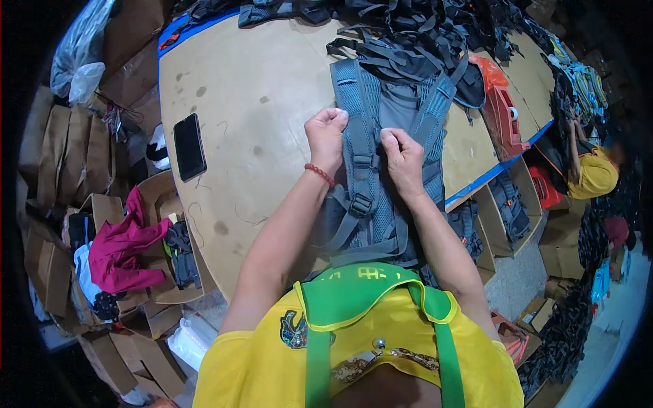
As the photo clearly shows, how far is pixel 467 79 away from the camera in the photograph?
0.42 metres

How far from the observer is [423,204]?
31.0cm

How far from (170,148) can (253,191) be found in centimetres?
27.7

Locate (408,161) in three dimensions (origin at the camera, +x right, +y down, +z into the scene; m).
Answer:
(0.106, -0.069, 0.296)

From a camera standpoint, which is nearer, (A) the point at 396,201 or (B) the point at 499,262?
(A) the point at 396,201

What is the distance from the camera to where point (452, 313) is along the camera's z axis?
0.21 m

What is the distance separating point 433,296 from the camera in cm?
24.8

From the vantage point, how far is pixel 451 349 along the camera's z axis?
162mm

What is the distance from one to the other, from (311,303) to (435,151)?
1.210 ft

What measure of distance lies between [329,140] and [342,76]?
147 mm

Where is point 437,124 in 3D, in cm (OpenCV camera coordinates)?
(20.7, -17.2, 37.3)

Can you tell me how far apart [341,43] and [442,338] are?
2.151ft

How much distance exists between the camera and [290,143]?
0.44 meters

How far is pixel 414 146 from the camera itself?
11.63 inches

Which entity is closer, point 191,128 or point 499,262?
point 191,128

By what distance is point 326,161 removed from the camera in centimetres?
31.1

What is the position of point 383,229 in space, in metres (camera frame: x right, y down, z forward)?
(0.088, 0.041, 0.389)

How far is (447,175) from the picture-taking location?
454 millimetres

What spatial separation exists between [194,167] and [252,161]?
5.97 inches

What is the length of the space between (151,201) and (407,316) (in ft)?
5.28
